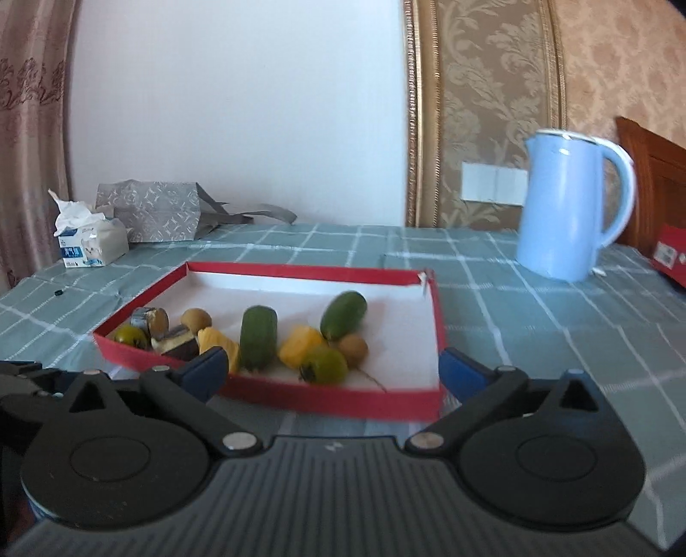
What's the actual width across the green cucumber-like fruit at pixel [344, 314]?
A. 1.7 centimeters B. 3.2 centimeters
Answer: B
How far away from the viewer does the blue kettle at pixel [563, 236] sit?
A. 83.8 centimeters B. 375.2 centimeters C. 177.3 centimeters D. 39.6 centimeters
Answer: D
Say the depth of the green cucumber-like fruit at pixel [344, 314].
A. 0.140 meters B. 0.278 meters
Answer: B
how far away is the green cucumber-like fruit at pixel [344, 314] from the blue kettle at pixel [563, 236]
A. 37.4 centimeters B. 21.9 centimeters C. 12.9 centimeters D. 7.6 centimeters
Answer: A
